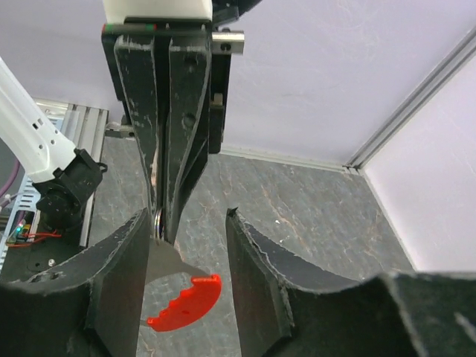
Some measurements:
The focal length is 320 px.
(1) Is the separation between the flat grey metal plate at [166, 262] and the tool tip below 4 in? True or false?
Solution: True
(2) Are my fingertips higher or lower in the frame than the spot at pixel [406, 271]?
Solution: Higher
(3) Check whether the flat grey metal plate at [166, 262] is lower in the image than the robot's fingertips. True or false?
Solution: True
